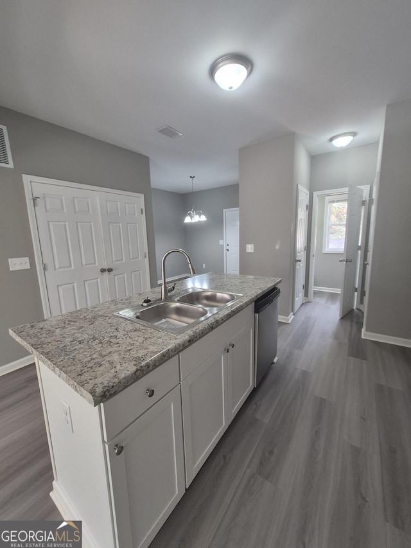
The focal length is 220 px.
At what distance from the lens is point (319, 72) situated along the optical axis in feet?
6.27

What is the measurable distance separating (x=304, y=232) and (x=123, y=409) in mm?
3967

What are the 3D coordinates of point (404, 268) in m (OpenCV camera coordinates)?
(2.37, -0.06, 2.63)

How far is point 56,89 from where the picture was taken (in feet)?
6.66

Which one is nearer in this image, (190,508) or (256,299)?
(190,508)

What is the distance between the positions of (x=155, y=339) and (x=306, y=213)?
3.82 metres

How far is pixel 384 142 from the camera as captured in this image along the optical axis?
8.38 ft

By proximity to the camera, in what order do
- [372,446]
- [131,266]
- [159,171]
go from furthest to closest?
[159,171], [131,266], [372,446]

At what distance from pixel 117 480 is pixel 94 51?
258 centimetres

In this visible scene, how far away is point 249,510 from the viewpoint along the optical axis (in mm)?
1155

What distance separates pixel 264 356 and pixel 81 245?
8.68ft

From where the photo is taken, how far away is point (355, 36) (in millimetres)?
1579

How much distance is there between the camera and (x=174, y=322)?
158cm

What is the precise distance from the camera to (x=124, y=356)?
87 centimetres

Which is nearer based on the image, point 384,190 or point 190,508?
point 190,508

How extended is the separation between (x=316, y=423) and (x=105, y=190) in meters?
3.58

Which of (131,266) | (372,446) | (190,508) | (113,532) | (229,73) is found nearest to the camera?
(113,532)

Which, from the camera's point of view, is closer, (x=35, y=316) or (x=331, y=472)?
(x=331, y=472)

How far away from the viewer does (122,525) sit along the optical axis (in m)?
0.81

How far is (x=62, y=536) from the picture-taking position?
1030mm

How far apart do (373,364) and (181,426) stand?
2.34 meters

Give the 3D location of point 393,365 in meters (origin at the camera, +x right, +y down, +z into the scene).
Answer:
(1.99, 0.97, 2.34)

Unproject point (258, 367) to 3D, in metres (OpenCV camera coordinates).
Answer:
(0.47, 0.82, 1.95)
